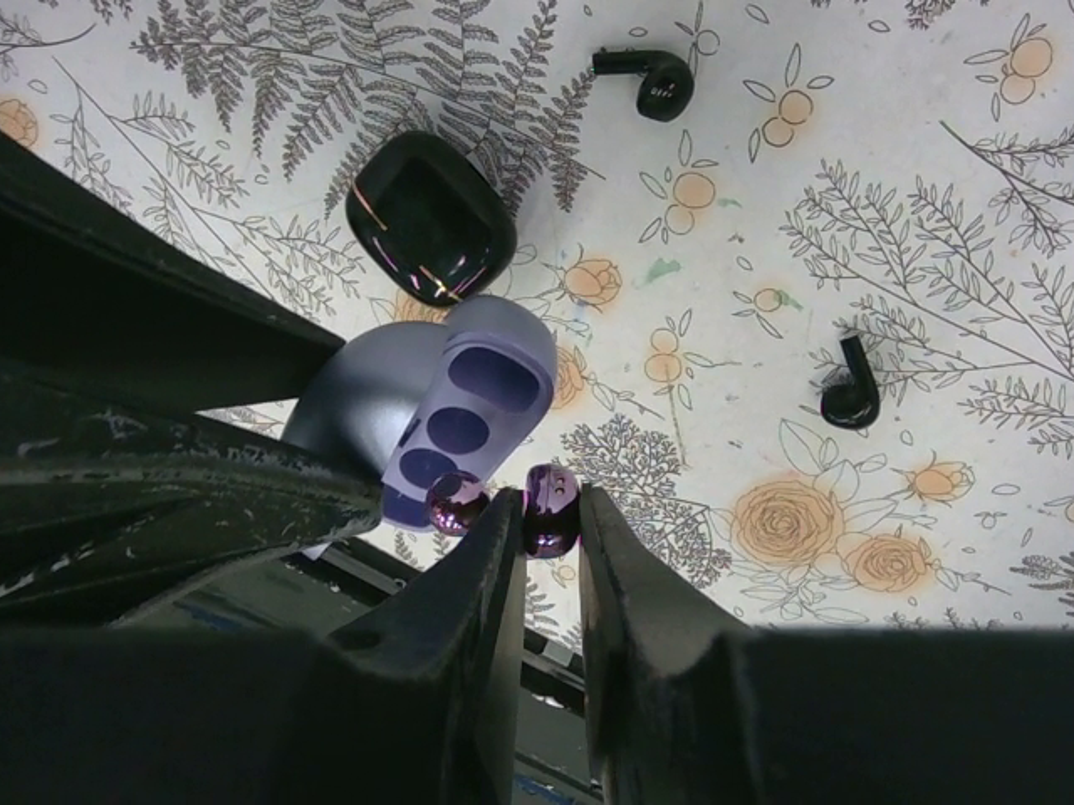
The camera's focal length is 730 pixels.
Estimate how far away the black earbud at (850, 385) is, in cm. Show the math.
Actual span ≈ 3.0 cm
Edge pixels: (850, 337), (850, 428)
Span in the image = 428 - 337 = 91 px
Depth = focal length * actual span / span in the image = 730 * 3.0 / 91 = 24.1 cm
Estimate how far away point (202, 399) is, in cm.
13.8
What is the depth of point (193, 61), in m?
0.240
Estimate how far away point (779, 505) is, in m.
0.271
